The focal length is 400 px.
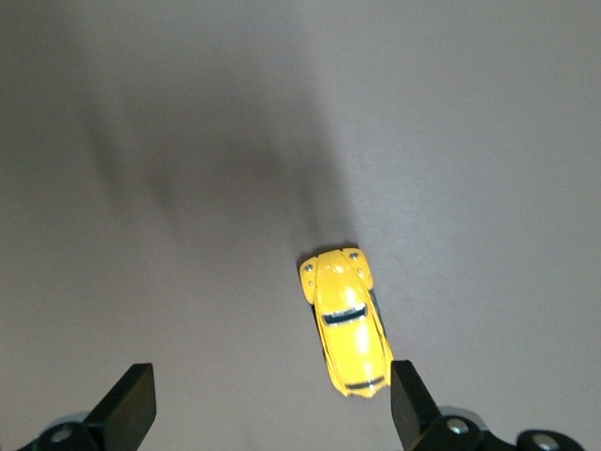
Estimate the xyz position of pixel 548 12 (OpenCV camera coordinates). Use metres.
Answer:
(0.163, -0.140, 0.259)

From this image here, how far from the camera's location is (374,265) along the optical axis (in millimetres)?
287

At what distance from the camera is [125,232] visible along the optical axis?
0.953ft

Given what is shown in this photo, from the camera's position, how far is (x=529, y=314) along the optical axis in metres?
0.288

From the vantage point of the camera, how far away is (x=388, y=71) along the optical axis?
26.8cm

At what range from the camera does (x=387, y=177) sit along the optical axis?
0.912 ft

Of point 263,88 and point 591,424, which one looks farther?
point 591,424

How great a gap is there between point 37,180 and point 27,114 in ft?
0.154

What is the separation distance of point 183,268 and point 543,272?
25.9 centimetres

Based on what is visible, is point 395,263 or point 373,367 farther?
point 395,263

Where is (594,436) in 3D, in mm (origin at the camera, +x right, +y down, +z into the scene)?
(220, 158, 299)

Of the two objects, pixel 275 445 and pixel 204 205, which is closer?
pixel 204 205

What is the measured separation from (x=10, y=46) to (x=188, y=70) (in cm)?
12.6

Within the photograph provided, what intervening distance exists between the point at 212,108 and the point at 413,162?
5.66 inches

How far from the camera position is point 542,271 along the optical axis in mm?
283

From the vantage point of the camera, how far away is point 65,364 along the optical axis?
308 mm

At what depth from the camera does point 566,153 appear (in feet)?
0.889

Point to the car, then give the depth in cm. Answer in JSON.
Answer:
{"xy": [347, 324], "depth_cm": 24.9}
